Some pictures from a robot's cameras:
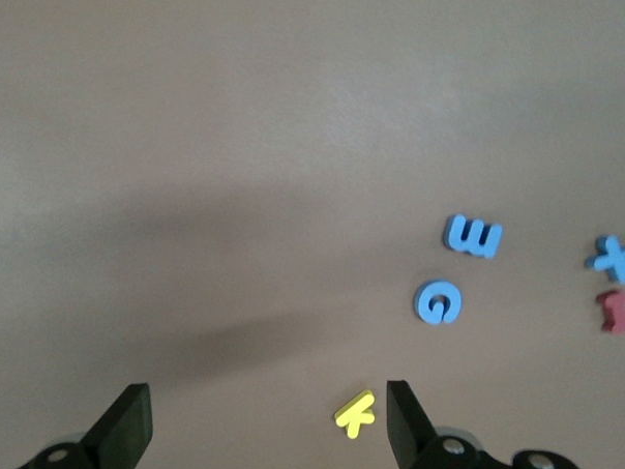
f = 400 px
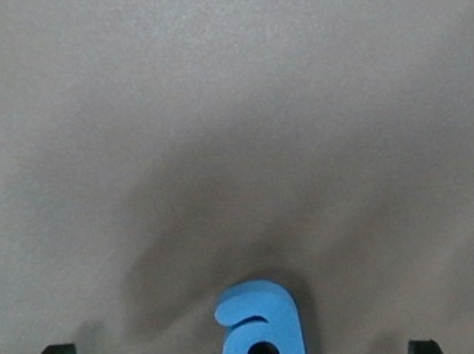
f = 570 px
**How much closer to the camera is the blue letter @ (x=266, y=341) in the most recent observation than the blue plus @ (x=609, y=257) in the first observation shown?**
118 mm

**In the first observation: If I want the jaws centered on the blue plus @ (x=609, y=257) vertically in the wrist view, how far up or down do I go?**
up by 34 mm

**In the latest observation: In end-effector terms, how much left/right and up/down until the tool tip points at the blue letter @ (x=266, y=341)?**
right by 6 mm / up by 1 mm

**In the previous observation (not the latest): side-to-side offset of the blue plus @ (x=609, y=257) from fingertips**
right by 238 mm

